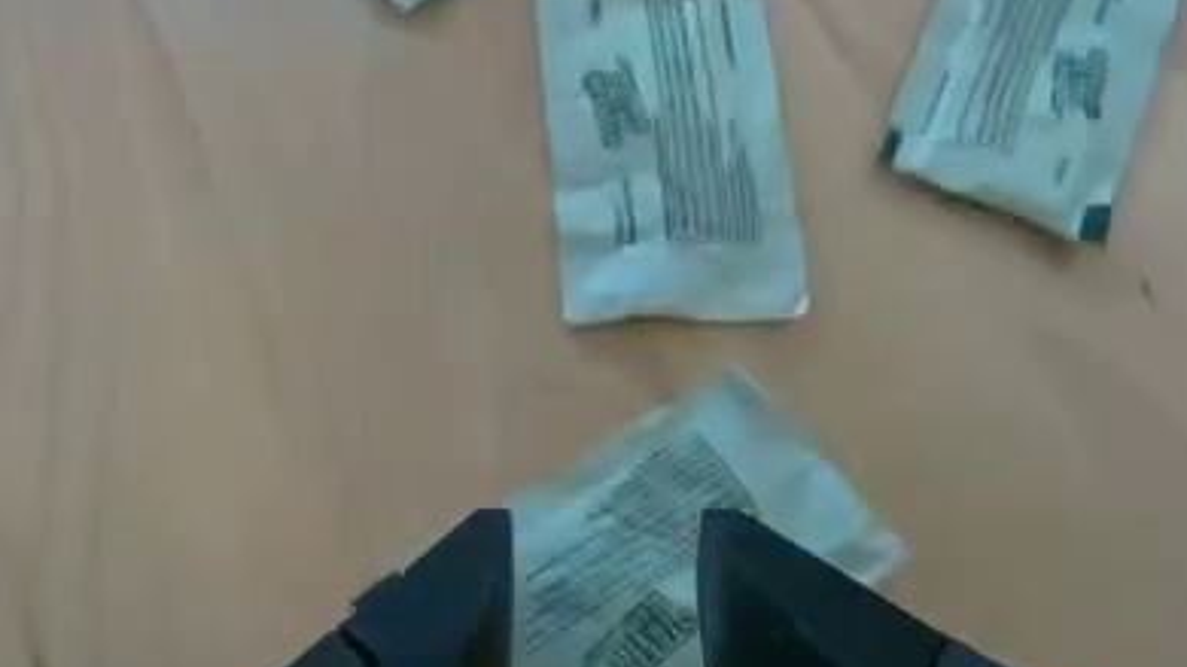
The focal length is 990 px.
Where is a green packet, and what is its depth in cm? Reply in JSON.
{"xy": [1036, 65], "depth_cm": 15.1}
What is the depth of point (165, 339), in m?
0.137
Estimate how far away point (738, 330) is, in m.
0.137
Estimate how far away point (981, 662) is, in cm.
6.9
